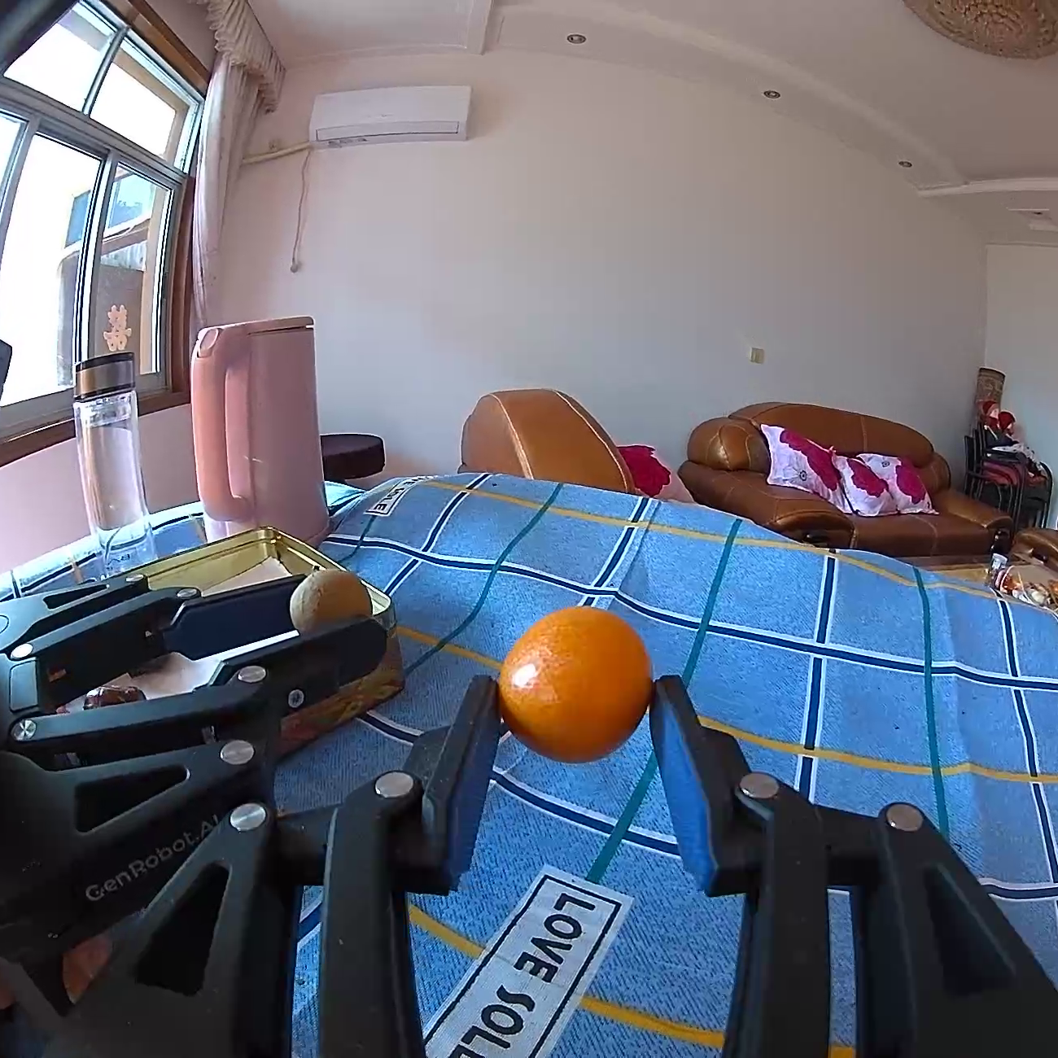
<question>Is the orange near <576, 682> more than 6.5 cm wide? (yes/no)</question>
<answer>no</answer>
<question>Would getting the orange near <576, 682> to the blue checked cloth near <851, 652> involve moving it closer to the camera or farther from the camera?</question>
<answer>farther</answer>
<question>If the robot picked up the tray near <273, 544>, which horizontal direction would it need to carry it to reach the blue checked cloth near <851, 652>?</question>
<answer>right</answer>
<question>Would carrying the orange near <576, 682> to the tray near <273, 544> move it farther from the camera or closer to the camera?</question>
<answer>farther</answer>
